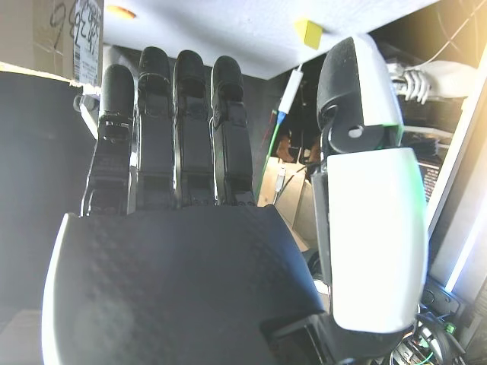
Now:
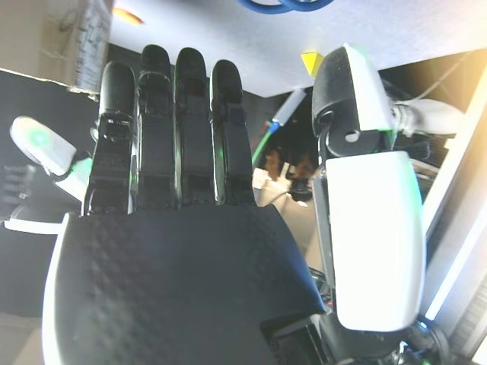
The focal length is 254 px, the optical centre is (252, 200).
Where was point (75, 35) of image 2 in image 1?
[67, 29]
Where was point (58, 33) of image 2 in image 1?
[49, 27]
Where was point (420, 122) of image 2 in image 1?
[433, 87]
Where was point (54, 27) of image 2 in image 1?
[45, 22]
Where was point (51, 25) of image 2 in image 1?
[42, 20]
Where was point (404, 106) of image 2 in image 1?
[415, 72]
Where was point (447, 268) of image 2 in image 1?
[467, 230]
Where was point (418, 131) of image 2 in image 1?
[432, 97]
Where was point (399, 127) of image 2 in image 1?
[413, 94]
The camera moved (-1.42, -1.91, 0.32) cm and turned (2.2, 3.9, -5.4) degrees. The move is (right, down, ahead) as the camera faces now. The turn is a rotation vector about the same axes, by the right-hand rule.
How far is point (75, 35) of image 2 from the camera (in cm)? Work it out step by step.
Match in image 1: (67, 29)
Lens distortion: too large to triangulate
Estimated depth ≈ 22.0 cm
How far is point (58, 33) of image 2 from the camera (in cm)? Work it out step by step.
Match in image 1: (49, 27)
Lens distortion: too large to triangulate
Estimated depth ≈ 19.1 cm
